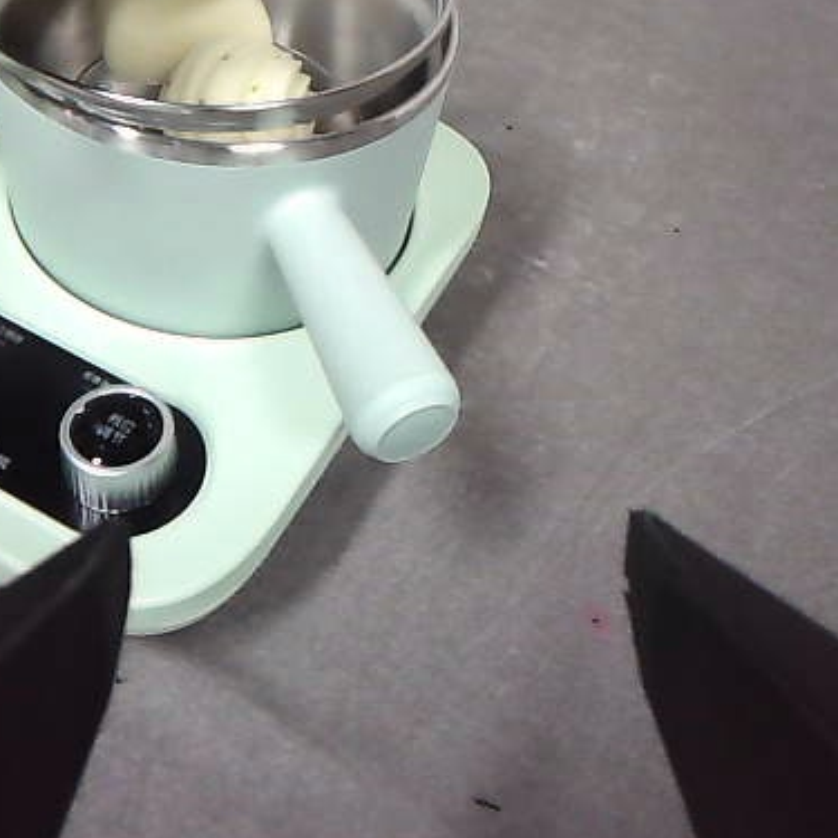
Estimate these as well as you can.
**Question:** How long is it, the handle seen at (396, 394), in meters? Format: JSON
**Answer:** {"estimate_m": 0.086}

**Question:** Would you mind estimating how wide the handle seen at (396, 394) is, in meters? Format: JSON
**Answer:** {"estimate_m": 0.027}

**Question:** Range to the handle seen at (396, 394), in meters? Format: JSON
**Answer:** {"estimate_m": 0.260}

